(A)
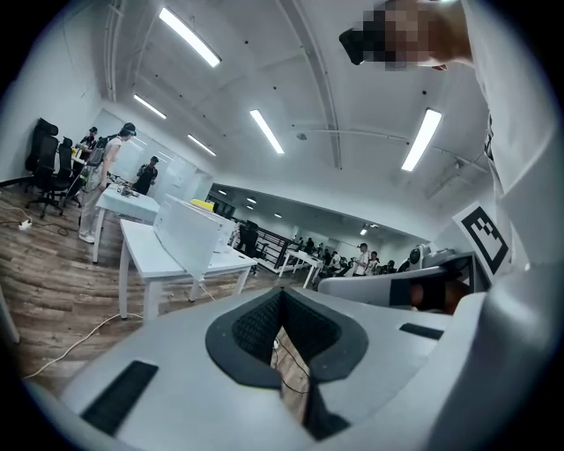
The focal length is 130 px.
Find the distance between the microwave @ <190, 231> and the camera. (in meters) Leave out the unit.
0.5
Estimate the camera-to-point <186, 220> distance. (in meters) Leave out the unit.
0.5
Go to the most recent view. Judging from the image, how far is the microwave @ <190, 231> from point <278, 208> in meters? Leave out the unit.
4.9
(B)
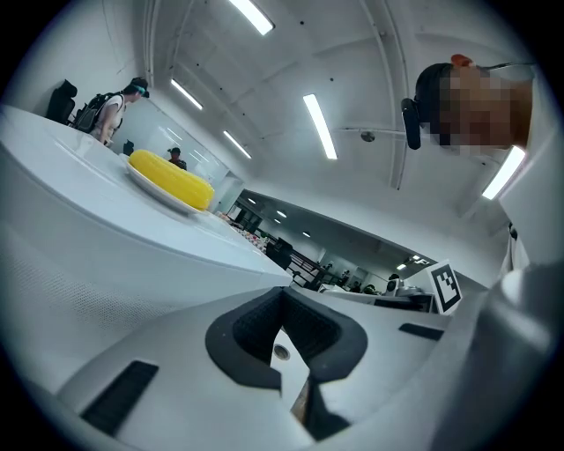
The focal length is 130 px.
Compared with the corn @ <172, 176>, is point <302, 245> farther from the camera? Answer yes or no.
Yes
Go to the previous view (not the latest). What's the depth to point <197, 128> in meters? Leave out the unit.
4.0
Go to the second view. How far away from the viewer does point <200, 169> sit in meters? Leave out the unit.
4.0
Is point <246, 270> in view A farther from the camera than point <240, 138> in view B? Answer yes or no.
No
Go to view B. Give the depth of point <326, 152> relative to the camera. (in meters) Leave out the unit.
2.2
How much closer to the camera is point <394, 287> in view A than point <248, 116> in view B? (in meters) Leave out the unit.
3.3
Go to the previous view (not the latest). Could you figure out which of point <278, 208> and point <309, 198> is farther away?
point <278, 208>
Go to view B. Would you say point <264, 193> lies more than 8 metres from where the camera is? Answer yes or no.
No
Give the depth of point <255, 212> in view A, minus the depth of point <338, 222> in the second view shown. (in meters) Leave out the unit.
2.7
